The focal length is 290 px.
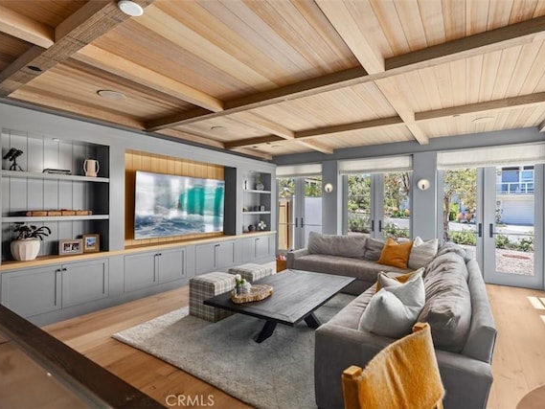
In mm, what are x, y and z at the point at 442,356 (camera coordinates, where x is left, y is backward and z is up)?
(-922, -1527, -822)

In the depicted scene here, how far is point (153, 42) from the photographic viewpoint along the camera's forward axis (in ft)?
7.28

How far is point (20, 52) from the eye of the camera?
243cm

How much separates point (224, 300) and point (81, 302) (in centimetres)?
199

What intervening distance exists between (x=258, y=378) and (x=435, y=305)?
1436 mm

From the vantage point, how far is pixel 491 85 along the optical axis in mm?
2880

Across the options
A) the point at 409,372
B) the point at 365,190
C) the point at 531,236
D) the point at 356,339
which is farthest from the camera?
the point at 365,190

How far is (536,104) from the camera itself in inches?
123

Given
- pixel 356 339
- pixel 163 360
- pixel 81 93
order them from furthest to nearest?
pixel 81 93, pixel 163 360, pixel 356 339

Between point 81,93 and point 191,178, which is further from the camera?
point 191,178

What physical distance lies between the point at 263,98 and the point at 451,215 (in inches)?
164

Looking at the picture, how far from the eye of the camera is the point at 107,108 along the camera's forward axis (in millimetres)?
3824

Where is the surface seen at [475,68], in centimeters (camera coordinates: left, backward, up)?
(-184, -254, 123)

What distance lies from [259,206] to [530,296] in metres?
5.23

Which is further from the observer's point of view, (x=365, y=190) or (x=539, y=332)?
(x=365, y=190)

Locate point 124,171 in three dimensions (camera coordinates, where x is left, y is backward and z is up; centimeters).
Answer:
(215, -437, 48)

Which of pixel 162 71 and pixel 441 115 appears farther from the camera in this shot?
pixel 441 115

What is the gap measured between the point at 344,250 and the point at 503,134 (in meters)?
3.22

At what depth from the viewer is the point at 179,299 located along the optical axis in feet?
13.7

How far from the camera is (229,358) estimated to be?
2559 millimetres

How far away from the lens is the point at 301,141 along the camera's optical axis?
5.15 m

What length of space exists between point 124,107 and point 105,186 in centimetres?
108

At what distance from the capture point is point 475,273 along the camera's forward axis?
270cm
